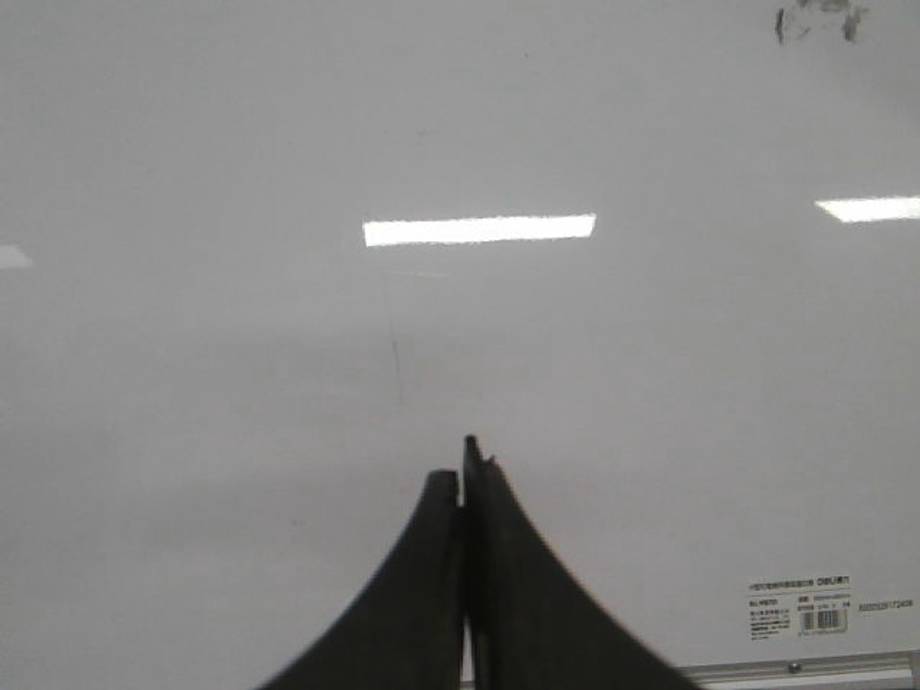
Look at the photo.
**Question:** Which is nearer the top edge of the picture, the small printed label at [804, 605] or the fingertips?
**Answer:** The fingertips are nearer the top of the picture than the small printed label at [804, 605].

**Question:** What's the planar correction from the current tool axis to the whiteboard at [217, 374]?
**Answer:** Shift 4.3 inches to the left and 2.3 inches down.

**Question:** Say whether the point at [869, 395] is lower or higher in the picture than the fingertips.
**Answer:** In the picture, the point at [869, 395] appears higher than the fingertips.

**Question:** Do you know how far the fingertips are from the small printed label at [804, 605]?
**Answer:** Close to 11.7 inches.

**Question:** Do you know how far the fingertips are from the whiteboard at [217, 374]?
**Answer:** Close to 9.0 inches.

